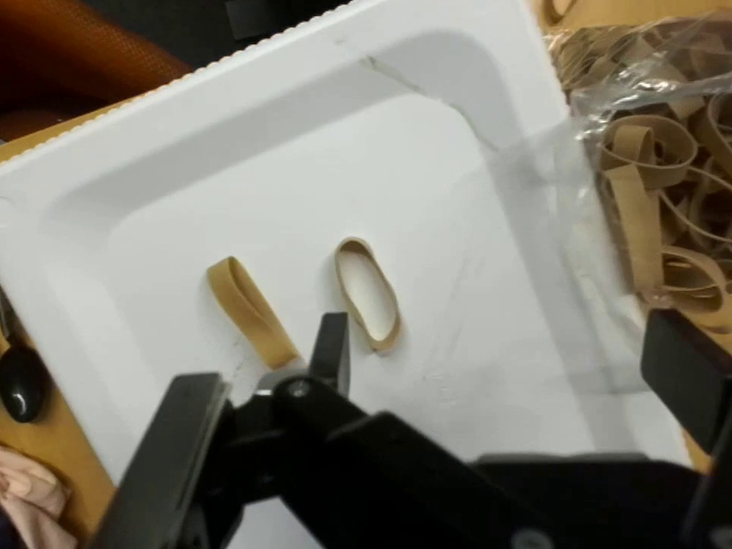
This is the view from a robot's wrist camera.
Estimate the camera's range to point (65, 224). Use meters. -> The depth is 0.260 meters.
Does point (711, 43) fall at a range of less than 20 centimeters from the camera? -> no
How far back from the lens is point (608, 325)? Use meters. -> It's about 0.259 meters away.
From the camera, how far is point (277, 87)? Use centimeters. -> Approximately 24.3 centimeters.
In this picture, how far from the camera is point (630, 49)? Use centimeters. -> Point (630, 49) sits about 29.2 centimeters away.
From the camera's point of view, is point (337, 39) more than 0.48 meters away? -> no
